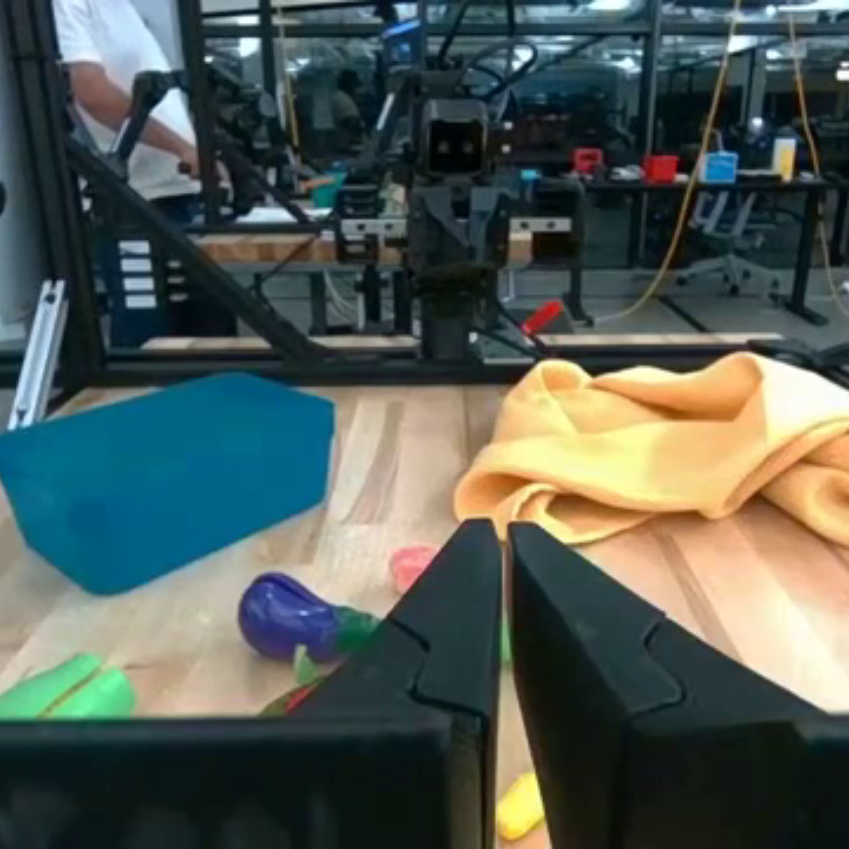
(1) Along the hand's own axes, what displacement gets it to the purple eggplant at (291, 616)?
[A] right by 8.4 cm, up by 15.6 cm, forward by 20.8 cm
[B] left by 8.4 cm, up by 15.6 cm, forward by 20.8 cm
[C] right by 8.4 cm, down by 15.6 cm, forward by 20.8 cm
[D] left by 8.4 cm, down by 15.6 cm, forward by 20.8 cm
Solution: D
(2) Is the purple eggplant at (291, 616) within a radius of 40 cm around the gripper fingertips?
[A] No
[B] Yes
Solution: B
